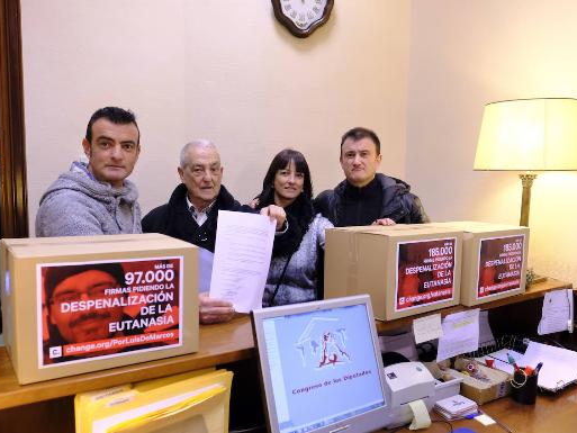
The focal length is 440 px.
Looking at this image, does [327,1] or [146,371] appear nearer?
[146,371]

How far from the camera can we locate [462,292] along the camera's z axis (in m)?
1.27

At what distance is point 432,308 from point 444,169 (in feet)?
4.41

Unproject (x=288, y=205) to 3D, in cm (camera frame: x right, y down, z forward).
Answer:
(0, -4, 170)

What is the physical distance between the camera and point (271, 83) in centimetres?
218

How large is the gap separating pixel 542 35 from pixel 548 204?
72 cm

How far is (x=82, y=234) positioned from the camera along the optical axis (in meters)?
1.14

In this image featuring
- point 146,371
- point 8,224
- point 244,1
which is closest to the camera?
point 146,371

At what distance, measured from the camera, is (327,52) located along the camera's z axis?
2331 mm

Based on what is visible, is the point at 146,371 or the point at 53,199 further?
the point at 53,199

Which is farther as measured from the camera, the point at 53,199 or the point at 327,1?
the point at 327,1

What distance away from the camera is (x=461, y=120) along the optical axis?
2.25 metres

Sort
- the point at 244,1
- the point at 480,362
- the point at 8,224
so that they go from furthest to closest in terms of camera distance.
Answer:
1. the point at 244,1
2. the point at 8,224
3. the point at 480,362

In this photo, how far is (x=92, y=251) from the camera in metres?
0.75

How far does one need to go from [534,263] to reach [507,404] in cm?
87

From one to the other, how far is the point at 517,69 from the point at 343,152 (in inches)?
34.6

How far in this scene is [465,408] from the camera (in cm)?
118

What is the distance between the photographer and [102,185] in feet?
4.39

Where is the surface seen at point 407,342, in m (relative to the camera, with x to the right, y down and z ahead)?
(0.38, 0.40, 1.39)

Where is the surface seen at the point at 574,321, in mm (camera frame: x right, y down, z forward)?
(1128, 413, 1713)

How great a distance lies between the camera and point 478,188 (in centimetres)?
216

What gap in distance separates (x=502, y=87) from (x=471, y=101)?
0.62 ft

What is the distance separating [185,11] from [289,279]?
4.15 ft
